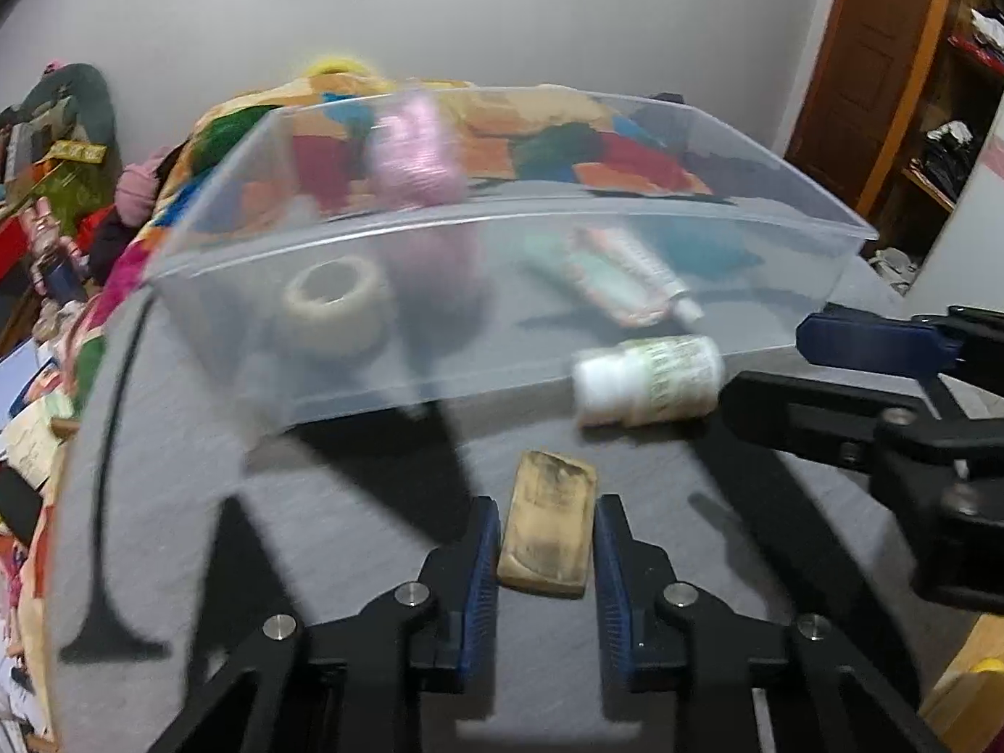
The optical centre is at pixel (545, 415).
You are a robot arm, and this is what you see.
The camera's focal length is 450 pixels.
[request] How many mm is the tube from the camera along each axis? The axes are x right, y down, z forward; give signed x, y, z.
[reply] (33, -40, 132)
[request] In the camera's frame, with x right, y down, z forward, what is the (x, y, z) position of the white pill bottle in mm?
[reply] (31, -6, 135)
[request] Provide the 3D position vector of the beige tape roll in the camera's frame, axes x right, y down, z forward, in mm.
[reply] (-56, -25, 106)
